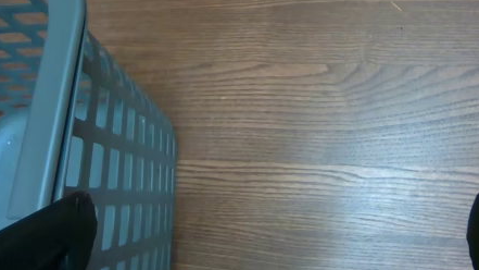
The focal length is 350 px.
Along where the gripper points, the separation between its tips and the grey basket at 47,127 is 0.055 m.
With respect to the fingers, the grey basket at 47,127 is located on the left.
